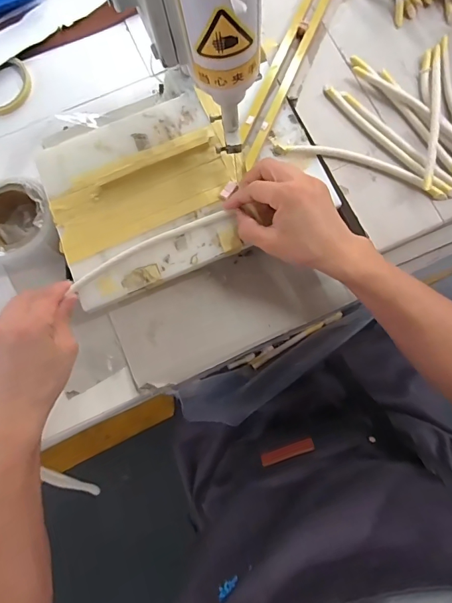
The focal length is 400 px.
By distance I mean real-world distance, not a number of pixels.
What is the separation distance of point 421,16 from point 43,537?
2.260ft

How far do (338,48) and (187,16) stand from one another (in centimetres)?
29.0

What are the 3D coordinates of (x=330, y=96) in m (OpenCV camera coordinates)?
(0.119, -0.233, 0.433)

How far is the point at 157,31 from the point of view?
9.82 inches

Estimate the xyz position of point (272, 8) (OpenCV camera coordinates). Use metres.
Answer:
(0.057, -0.360, 0.459)

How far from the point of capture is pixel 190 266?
16.93 inches

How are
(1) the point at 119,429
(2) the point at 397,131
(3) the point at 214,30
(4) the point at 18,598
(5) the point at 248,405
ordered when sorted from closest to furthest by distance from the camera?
(3) the point at 214,30 → (4) the point at 18,598 → (2) the point at 397,131 → (5) the point at 248,405 → (1) the point at 119,429

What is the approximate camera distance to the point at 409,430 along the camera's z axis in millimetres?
581

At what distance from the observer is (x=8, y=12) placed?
548 millimetres

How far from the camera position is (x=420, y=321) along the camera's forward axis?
382 millimetres

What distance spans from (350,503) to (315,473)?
0.262 ft

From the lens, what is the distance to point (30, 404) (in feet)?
1.24

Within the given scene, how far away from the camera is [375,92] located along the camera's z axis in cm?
43.4

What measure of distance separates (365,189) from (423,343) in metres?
0.17

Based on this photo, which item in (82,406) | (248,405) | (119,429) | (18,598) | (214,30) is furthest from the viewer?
(119,429)

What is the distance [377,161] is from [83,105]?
1.292ft

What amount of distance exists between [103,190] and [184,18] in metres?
0.24

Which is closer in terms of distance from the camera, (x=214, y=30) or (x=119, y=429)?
(x=214, y=30)

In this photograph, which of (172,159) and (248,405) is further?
(248,405)

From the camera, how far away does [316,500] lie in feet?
1.26

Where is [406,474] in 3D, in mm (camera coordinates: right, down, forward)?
(161, 152, 371)

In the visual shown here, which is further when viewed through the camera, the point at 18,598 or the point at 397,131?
the point at 397,131

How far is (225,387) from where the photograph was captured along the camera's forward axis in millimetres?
598
